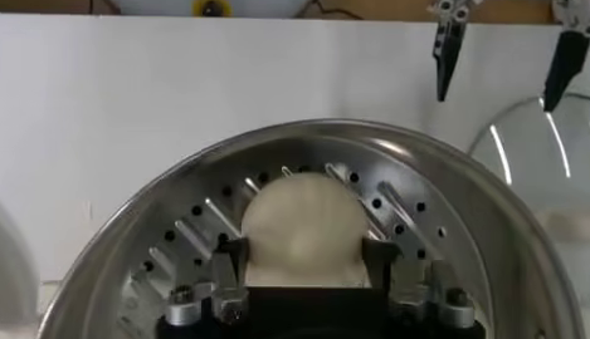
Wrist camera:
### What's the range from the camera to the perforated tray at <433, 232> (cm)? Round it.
30

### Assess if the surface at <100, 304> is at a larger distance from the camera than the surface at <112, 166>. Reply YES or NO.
NO

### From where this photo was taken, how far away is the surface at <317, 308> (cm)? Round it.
15

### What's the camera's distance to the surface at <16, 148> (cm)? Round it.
37

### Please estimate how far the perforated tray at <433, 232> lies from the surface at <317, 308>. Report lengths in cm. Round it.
17

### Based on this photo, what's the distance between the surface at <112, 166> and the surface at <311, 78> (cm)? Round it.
21

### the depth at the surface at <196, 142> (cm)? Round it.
40

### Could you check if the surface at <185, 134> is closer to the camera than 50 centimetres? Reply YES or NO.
YES

